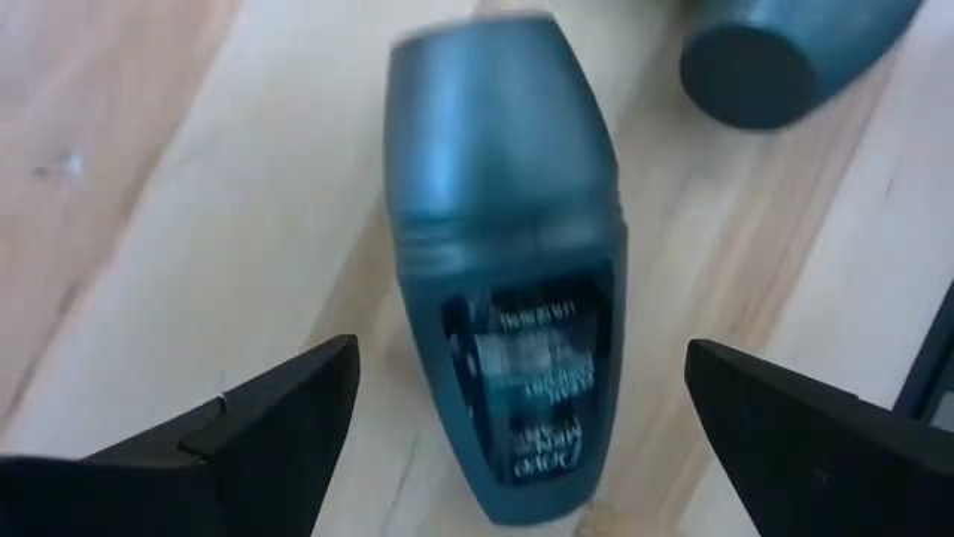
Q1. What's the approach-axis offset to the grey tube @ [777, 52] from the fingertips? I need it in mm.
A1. 8 mm

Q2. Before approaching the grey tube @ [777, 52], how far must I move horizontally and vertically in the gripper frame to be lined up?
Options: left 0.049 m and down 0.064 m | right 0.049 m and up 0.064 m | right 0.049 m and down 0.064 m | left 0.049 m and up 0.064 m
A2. right 0.049 m and up 0.064 m

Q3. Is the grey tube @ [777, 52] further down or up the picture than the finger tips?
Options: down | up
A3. up

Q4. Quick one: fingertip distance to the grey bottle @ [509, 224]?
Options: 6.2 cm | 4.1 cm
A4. 4.1 cm

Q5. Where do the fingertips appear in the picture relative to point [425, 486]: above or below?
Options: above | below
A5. above

